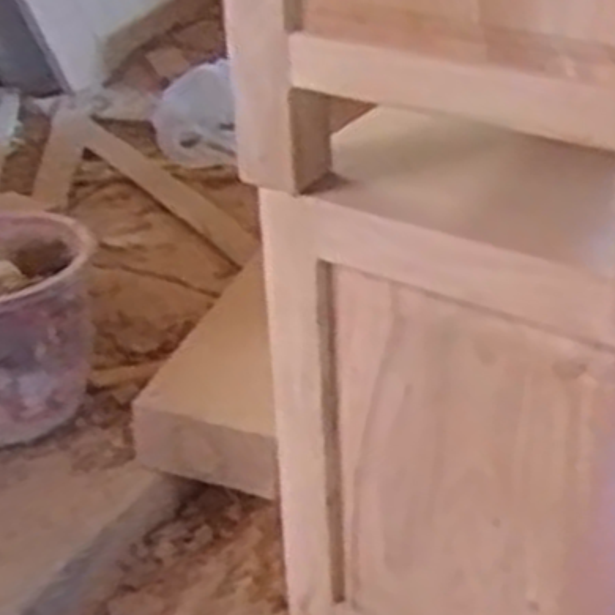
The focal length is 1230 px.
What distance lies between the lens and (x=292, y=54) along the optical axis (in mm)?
770

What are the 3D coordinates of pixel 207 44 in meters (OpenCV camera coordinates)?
(-0.172, -0.455, 2.140)

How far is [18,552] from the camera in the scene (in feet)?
3.775

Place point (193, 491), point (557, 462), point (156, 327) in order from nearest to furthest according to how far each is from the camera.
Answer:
point (557, 462) < point (193, 491) < point (156, 327)

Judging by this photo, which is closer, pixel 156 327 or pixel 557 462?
pixel 557 462

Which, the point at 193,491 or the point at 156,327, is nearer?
the point at 193,491

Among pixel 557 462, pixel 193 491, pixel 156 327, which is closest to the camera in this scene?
pixel 557 462

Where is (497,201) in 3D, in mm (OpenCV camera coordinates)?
(126, -71, 810)

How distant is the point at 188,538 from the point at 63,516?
12.1 cm

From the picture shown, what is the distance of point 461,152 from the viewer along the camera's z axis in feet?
2.878

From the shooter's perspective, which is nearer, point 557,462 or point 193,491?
point 557,462

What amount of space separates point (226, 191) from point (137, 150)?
0.191 m

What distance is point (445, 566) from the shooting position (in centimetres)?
91.6

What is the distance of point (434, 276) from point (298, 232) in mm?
104

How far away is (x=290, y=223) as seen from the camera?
84.8 centimetres

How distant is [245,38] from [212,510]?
610mm

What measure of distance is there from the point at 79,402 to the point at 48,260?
0.507 feet

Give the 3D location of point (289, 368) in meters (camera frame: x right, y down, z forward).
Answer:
(-0.013, 0.044, 0.902)

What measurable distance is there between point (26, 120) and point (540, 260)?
1402 mm

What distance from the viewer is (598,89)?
26.44 inches

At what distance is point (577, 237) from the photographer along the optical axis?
2.412ft

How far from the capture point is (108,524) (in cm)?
118.8

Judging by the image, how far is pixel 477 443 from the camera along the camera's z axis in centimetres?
84.3
